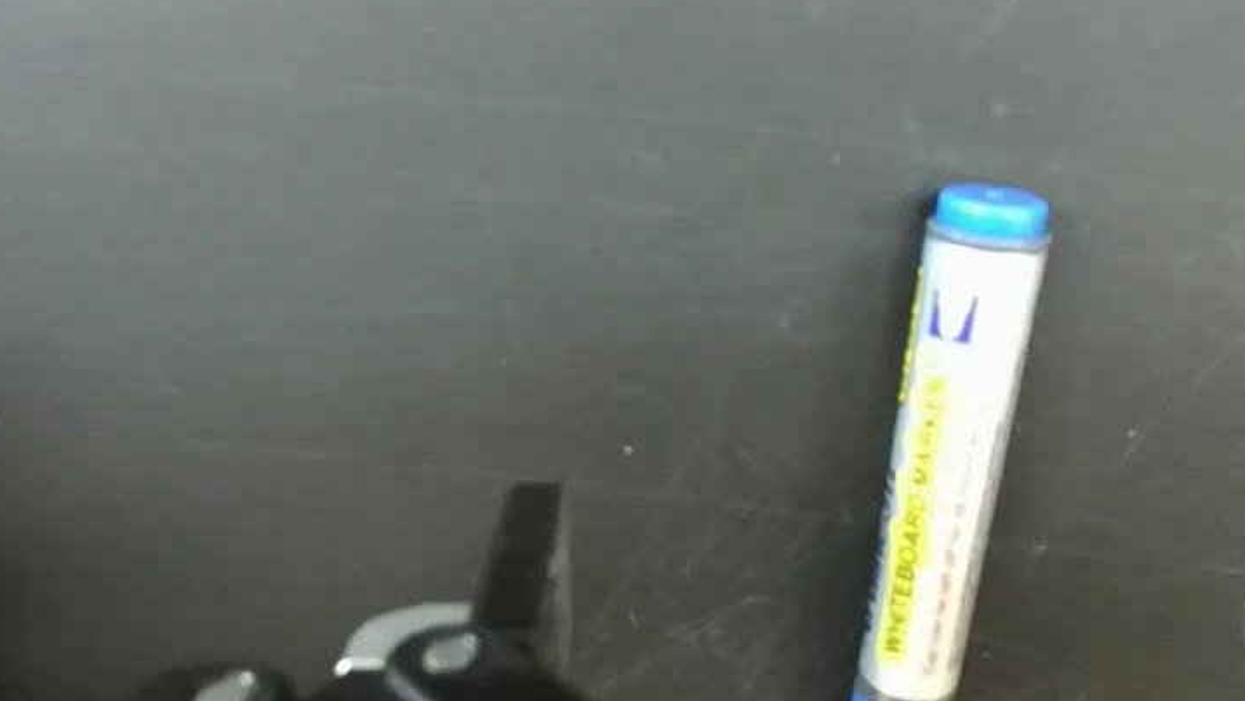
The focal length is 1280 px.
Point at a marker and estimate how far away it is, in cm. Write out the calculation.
Pixel: (986, 246)
Opposite edges: (888, 497), (990, 516)
Apparent size = √((990 - 888)² + (516 - 497)²) = 104 px
Actual size ≈ 1.7 cm
Distance = focal length · actual size / apparent size = 1280 · 1.7 / 104 = 20.9 cm
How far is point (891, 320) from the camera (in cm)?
21.8
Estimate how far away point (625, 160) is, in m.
0.208
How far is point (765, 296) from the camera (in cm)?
21.6
